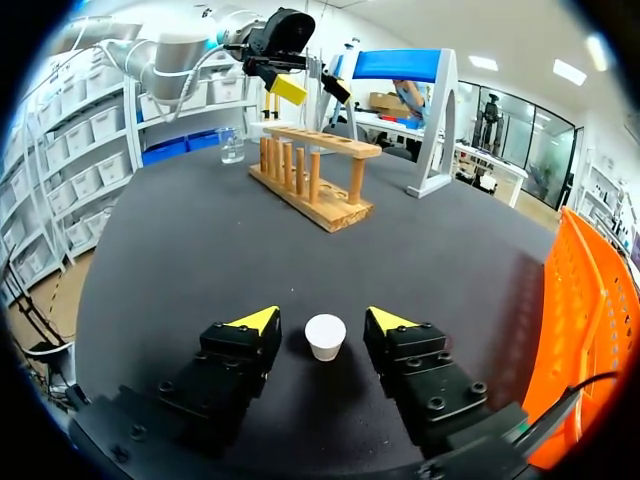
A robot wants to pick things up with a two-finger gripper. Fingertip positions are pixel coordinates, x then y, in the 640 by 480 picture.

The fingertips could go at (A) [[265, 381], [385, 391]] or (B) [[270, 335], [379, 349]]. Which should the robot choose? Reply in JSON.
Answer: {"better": "B", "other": "misses"}

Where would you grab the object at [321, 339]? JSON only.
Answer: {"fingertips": [[289, 342], [358, 347]]}

